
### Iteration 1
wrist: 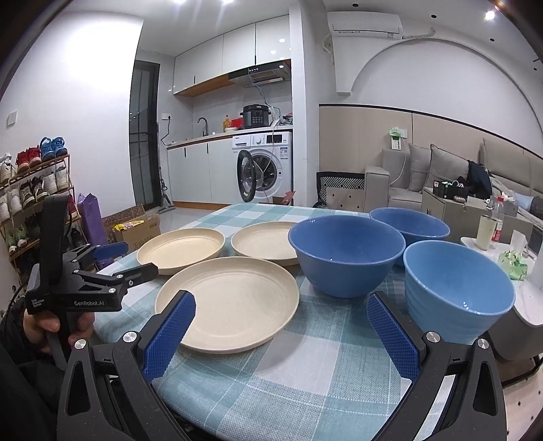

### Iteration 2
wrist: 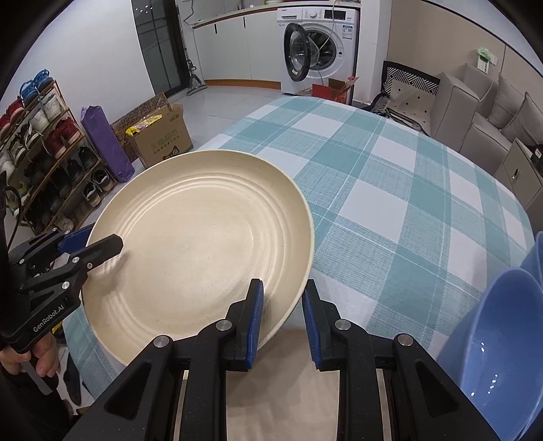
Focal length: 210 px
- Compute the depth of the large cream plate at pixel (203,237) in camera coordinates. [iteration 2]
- about 0.166 meters
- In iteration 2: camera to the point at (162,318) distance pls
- about 0.131 meters
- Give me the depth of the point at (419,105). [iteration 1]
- about 1.546 meters
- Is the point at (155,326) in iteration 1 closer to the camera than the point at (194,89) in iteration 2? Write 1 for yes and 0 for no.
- 1
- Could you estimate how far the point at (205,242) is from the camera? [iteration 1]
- about 0.458 meters
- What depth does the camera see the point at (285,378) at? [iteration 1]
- about 0.168 meters
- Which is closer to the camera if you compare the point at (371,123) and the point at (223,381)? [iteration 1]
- the point at (223,381)
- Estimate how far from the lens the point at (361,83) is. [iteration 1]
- about 1.718 meters
